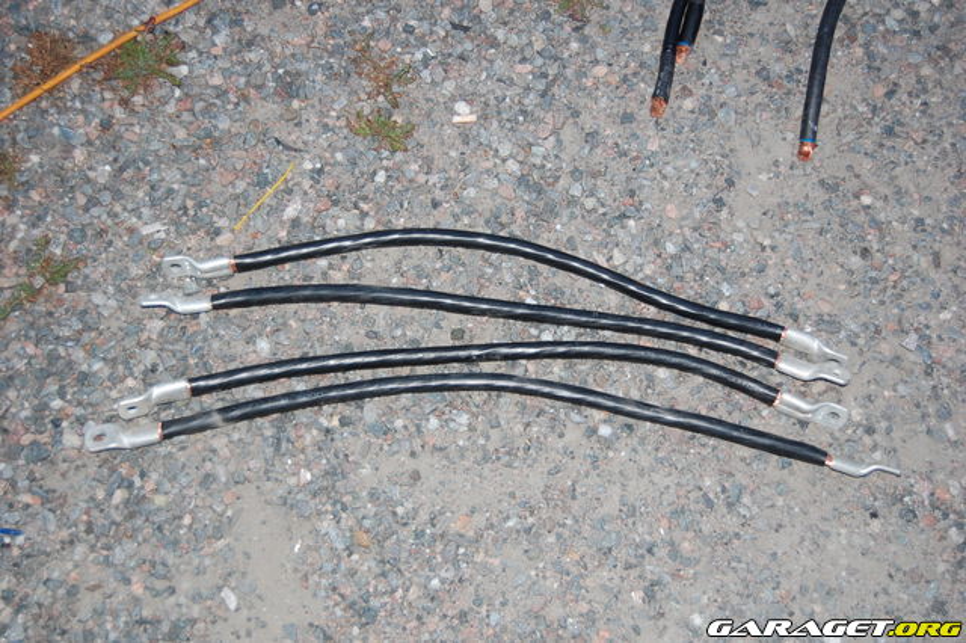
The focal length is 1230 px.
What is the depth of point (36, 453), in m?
1.073
